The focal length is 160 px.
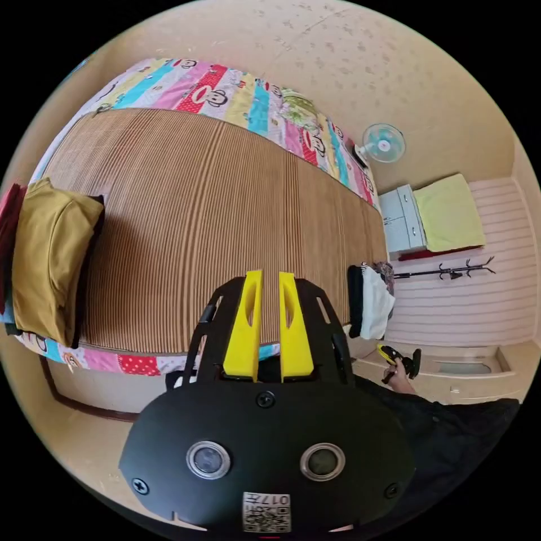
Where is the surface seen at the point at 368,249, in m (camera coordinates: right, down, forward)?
(0.632, -0.175, 0.934)

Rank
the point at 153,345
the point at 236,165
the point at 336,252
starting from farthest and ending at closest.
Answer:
the point at 336,252, the point at 236,165, the point at 153,345

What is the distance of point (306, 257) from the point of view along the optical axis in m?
0.622

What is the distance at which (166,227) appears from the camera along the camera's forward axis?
0.355 metres

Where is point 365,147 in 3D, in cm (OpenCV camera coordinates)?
(82.9, -115.0, 100.2)

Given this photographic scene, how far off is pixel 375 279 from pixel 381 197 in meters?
2.014

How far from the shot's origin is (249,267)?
0.480 meters

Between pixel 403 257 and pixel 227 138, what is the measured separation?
256.3 cm

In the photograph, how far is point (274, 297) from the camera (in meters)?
0.511

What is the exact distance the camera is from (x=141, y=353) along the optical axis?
29.4 centimetres

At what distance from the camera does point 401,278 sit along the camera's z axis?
200.3 cm

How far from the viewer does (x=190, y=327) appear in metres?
0.372

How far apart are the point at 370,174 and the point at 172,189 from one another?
1.661 meters

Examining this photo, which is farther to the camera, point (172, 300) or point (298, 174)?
point (298, 174)

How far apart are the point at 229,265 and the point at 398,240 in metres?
2.276

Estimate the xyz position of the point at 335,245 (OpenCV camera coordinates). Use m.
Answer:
(0.304, -0.146, 0.734)

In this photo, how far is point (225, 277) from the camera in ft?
1.439

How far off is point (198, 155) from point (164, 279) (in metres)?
0.414

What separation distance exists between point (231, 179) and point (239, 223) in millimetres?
164

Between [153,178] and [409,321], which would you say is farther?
[409,321]

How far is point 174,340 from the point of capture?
34.4 cm

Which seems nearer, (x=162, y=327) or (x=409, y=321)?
(x=162, y=327)

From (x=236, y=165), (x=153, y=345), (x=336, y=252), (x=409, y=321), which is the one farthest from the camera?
(x=409, y=321)
